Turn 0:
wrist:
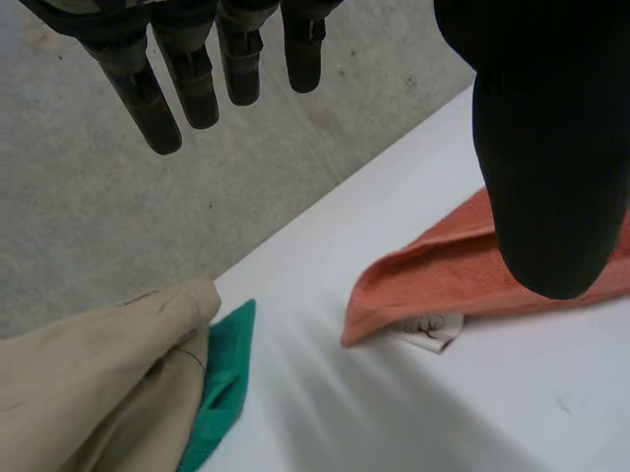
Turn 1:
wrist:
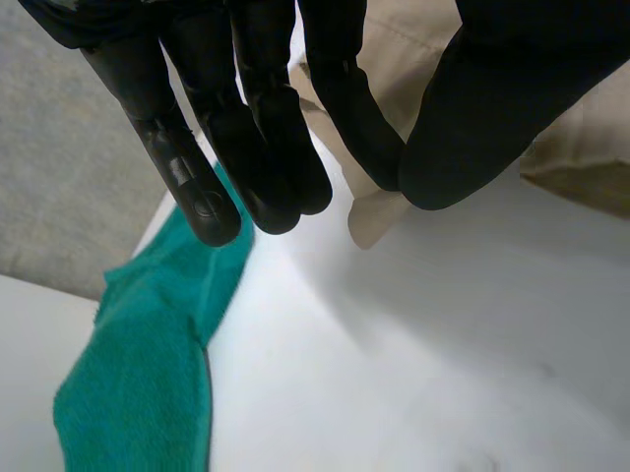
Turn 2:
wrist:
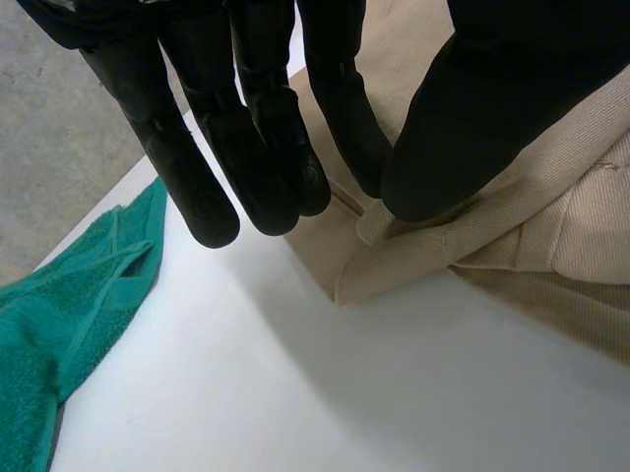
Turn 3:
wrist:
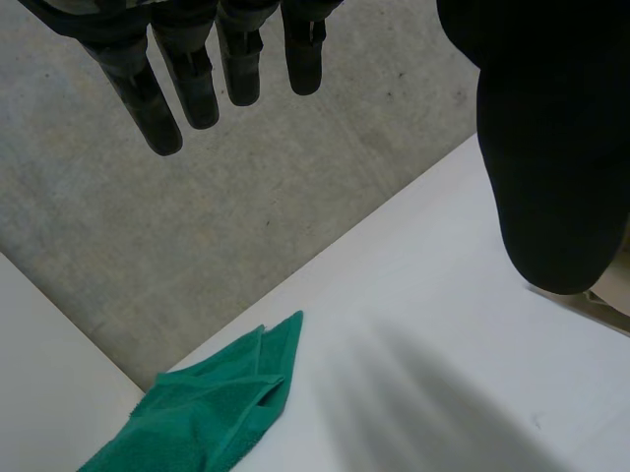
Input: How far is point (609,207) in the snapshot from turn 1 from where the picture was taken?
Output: Around 119mm.
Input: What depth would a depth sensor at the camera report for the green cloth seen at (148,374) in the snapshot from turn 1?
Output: Around 261mm.
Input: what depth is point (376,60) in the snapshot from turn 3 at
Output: Around 667mm.
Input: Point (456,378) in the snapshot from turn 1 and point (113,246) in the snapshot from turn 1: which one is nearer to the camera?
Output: Point (456,378) in the snapshot from turn 1.
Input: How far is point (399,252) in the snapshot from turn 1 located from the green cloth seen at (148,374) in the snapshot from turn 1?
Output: Around 194mm.
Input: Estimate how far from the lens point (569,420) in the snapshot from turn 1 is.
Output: Around 107mm.
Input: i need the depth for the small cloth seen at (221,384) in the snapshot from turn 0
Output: Around 313mm.
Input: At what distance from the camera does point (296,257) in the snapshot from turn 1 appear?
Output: Around 241mm.
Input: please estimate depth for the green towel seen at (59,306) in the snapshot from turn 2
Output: Around 249mm.
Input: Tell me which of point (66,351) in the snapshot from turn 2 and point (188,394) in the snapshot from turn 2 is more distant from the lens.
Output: Point (66,351) in the snapshot from turn 2.
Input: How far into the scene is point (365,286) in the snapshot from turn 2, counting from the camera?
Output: Around 134mm.
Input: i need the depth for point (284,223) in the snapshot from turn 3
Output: Around 686mm.
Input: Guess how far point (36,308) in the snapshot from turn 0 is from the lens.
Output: Around 552mm.
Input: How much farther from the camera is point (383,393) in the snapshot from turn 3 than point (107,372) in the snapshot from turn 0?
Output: 57mm.
